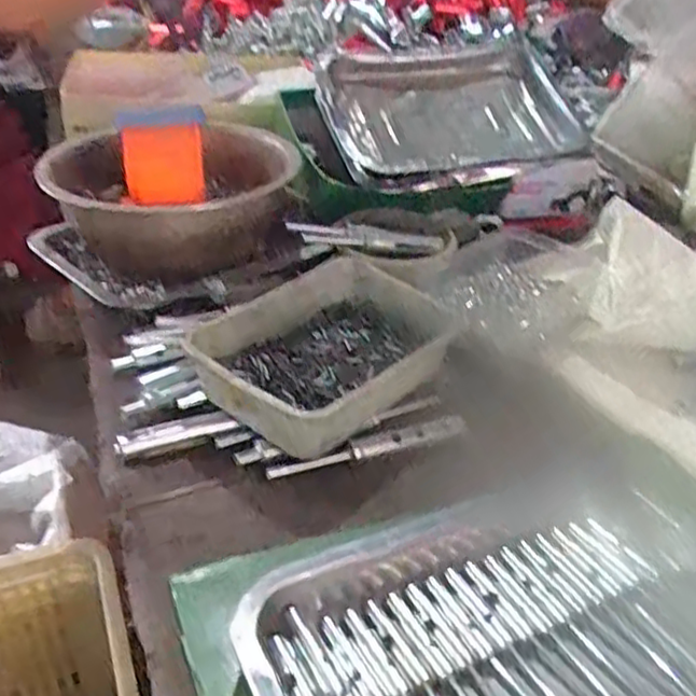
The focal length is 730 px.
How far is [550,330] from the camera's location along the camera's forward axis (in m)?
0.63

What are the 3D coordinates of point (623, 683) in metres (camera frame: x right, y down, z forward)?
(0.134, 0.163, 0.355)

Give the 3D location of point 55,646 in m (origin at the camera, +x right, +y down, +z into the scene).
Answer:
(-0.339, 0.347, 0.849)

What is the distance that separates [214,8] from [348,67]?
0.78 m

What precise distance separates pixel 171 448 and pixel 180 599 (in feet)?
0.40

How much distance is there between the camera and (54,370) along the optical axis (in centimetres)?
157.1

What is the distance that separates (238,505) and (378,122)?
0.47m

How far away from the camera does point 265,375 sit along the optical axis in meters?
0.52

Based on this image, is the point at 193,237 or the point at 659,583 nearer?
the point at 659,583

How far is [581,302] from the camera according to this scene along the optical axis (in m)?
0.65

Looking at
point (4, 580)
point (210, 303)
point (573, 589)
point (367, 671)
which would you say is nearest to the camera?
point (367, 671)

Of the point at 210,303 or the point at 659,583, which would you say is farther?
the point at 210,303

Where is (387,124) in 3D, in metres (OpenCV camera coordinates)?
(0.041, -0.234, 0.767)

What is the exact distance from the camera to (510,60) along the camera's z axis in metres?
0.84

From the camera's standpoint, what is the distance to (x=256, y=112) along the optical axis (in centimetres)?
80.9

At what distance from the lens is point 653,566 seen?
41.0 cm

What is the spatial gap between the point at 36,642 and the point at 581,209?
31.28 inches

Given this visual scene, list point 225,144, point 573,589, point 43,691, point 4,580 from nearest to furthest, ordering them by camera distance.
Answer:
1. point 573,589
2. point 225,144
3. point 4,580
4. point 43,691

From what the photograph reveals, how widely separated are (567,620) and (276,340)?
0.952ft

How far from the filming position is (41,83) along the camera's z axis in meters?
1.62

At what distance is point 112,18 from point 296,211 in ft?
3.33

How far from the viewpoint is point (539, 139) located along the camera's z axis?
75.9cm

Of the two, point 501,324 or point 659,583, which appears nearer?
point 659,583
